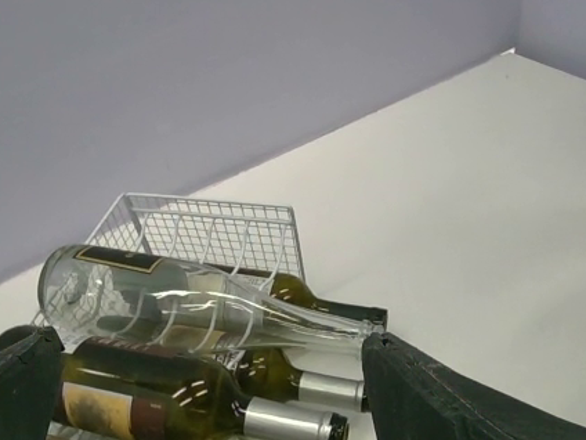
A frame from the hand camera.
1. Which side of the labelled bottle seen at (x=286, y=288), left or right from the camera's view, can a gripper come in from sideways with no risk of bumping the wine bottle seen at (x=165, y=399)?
right
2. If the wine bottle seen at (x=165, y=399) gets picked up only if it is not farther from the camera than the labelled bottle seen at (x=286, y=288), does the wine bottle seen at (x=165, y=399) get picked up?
yes
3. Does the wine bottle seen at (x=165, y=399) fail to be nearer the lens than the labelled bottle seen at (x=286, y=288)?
no
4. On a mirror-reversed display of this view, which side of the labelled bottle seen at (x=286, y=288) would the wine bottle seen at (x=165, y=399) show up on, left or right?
right
